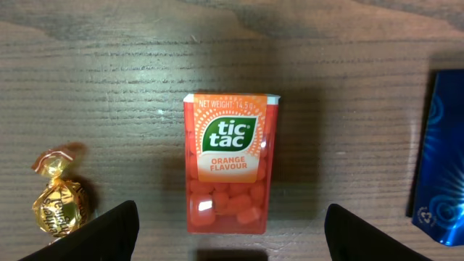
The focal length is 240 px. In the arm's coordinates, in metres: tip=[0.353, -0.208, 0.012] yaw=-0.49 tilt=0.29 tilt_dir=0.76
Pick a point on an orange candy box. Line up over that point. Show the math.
Orange candy box: pixel (231, 174)
Where the gripper would land: (227, 210)
Gap right in the picture ≈ 0.001 m
Gap up in the picture ≈ 0.017 m
Picture right, in the arm's axes = (cos(yaw), sin(yaw)) = (cos(-0.49), sin(-0.49)) = (0.882, -0.471)
Picture up, in the arm's axes = (-sin(yaw), cos(yaw)) = (0.471, 0.882)
Move = gap right × picture right + gap up × picture up = 0.001 × (0.882, -0.471) + 0.017 × (0.471, 0.882) = (0.009, 0.015) m
Goal = tip + move = (0.353, -0.208) + (0.009, 0.015) = (0.362, -0.193) m
Distance to move = √(0.009² + 0.015²) = 0.017 m
Lined up before moving (within 0.02 m)? 0.017 < 0.02, so yes
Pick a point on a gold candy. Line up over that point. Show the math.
Gold candy: pixel (62, 199)
Where the gripper would land: (227, 210)
Gap right in the picture ≈ -0.073 m
Gap up in the picture ≈ 0.002 m
Picture right, in the arm's axes = (cos(yaw), sin(yaw)) = (cos(-0.49), sin(-0.49)) = (0.882, -0.471)
Picture up, in the arm's axes = (-sin(yaw), cos(yaw)) = (0.471, 0.882)
Move = gap right × picture right + gap up × picture up = -0.073 × (0.882, -0.471) + 0.002 × (0.471, 0.882) = (-0.063, 0.036) m
Goal = tip + move = (0.353, -0.208) + (-0.063, 0.036) = (0.290, -0.172) m
Distance to move = √((-0.063)² + 0.036²) = 0.073 m
Lined up before moving (within 0.02 m)? 0.073 ≥ 0.02, so no
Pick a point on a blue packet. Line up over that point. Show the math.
Blue packet: pixel (442, 159)
Where the gripper would land: (227, 210)
Gap right in the picture ≈ 0.100 m
Gap up in the picture ≈ 0.023 m
Picture right, in the arm's axes = (cos(yaw), sin(yaw)) = (cos(-0.49), sin(-0.49)) = (0.882, -0.471)
Picture up, in the arm's axes = (-sin(yaw), cos(yaw)) = (0.471, 0.882)
Move = gap right × picture right + gap up × picture up = 0.100 × (0.882, -0.471) + 0.023 × (0.471, 0.882) = (0.099, -0.027) m
Goal = tip + move = (0.353, -0.208) + (0.099, -0.027) = (0.452, -0.235) m
Distance to move = √(0.099² + (-0.027)²) = 0.103 m
Lined up before moving (within 0.02 m)? 0.103 ≥ 0.02, so no
